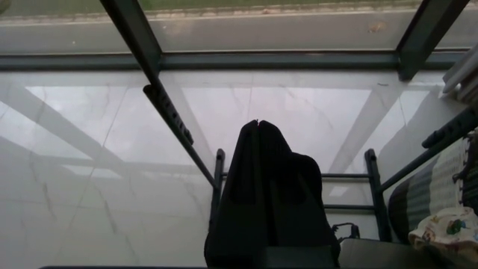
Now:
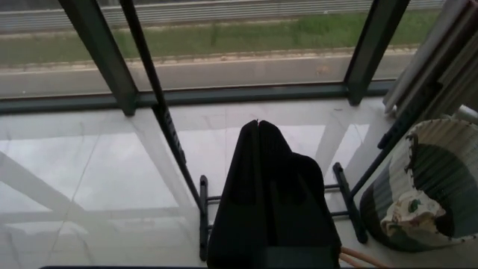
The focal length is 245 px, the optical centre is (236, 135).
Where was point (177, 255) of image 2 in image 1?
[188, 225]
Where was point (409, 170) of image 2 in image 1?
[459, 181]
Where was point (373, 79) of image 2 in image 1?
[437, 48]
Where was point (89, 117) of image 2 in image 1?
[115, 78]
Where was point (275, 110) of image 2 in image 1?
[308, 80]
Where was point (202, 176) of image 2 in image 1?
[219, 150]
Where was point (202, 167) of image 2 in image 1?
[221, 139]
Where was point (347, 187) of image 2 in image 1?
[378, 180]
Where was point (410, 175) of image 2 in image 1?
[459, 188]
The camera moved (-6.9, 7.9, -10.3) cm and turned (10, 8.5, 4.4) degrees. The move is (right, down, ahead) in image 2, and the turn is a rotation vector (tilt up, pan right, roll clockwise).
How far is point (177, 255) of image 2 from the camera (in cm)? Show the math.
Match in image 1: (188, 225)
Lens distortion: small
Without the rotation = (188, 225) rotated by (-10, -8.5, -4.4) degrees = (152, 288)
Parallax in y = 288 − 255 = 33 px
Pixels from centre = 288 − 135 = 153 px
Depth = (focal length × move down − pixels from centre × move ahead) ÷ parallax = (245 × 7.9 − 153 × (-10.3)) ÷ 33 = (1935.5 − (-1575.9)) ÷ 33 = 3511.4 ÷ 33 = 106.4 cm
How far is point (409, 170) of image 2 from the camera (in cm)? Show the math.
Match in image 1: (459, 181)
Lens distortion: small
Without the rotation = (459, 181) rotated by (-10, -8.5, -4.4) degrees = (411, 204)
Parallax in y = 204 − 170 = 34 px
Pixels from centre = 204 − 135 = 69 px
Depth = (focal length × move down − pixels from centre × move ahead) ÷ parallax = (245 × 7.9 − 69 × (-10.3)) ÷ 34 = (1935.5 − (-710.7)) ÷ 34 = 2646.2 ÷ 34 = 77.8 cm
